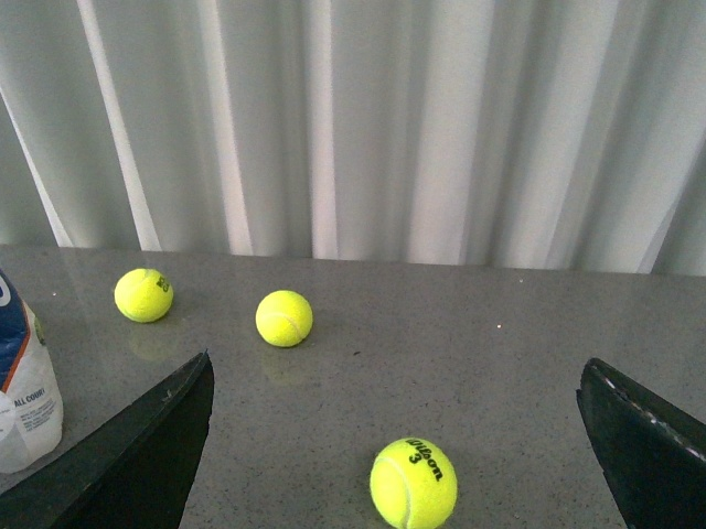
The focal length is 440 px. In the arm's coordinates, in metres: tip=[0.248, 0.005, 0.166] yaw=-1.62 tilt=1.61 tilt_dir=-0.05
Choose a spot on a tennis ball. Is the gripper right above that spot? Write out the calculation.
Tennis ball: at (413, 482)
Going straight down, the gripper lands: below the image
Error right in the image ≈ 0.031 m
Error up in the image ≈ 0.132 m
Image right, in the arm's axes = (cos(yaw), sin(yaw)) = (cos(-1.62), sin(-1.62)) = (-0.049, -0.999)
Image up, in the arm's axes = (-sin(yaw), cos(yaw)) = (0.999, -0.049)
Move = error right × image right + error up × image up = 0.031 × (-0.049, -0.999) + 0.132 × (0.999, -0.049) = (0.130, -0.037) m
Target = tip + move = (0.248, 0.005) + (0.130, -0.037) = (0.378, -0.032) m
Distance to move = √(0.130² + (-0.037)²) = 0.135 m
Lined up (within 0.02 m)? 0.135 ≥ 0.02, so no
